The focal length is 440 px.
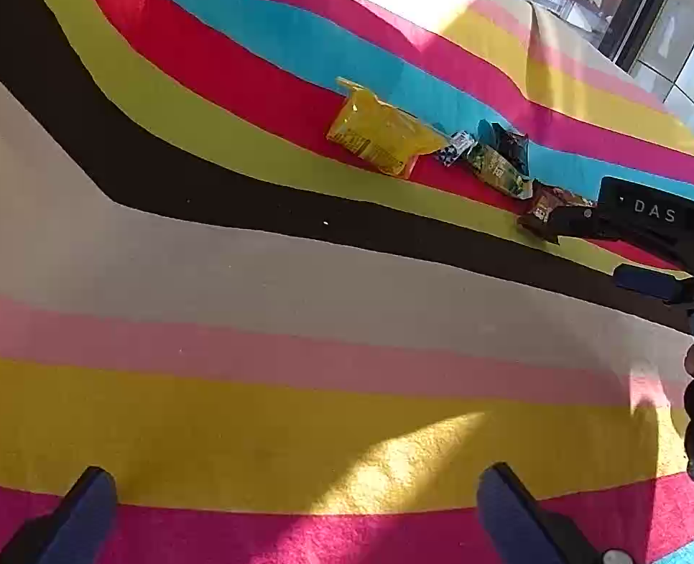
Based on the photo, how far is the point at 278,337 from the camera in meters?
0.164

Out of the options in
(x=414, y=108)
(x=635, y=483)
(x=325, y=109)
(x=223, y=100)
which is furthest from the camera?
(x=414, y=108)

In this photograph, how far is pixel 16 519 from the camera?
0.083 metres

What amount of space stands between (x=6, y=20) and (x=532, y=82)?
44.8 cm

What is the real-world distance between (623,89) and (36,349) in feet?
1.960

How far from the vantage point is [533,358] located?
0.685ft

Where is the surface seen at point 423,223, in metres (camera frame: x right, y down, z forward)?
(0.046, -0.036, 0.264)

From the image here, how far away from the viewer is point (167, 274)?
0.168 m

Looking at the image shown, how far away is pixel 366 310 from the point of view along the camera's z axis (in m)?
0.191

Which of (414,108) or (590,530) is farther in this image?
(414,108)

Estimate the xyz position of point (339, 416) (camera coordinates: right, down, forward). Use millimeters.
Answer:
(-2, 46, 147)

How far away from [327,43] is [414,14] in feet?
0.303

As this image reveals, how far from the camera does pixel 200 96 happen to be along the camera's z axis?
217 millimetres

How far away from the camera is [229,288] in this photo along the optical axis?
173 millimetres

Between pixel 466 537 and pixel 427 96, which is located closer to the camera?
pixel 466 537

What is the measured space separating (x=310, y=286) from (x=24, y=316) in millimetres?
117

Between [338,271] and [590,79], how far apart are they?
0.425 meters

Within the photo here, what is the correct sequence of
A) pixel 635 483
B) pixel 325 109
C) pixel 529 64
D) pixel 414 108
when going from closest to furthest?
pixel 635 483 < pixel 325 109 < pixel 414 108 < pixel 529 64

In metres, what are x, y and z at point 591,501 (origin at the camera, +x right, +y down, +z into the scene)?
(0.112, 0.091, 0.157)

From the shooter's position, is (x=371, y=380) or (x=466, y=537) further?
(x=371, y=380)

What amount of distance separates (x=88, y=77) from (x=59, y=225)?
62 mm

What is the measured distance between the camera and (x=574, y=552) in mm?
67

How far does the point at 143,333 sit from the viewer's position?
0.144 m
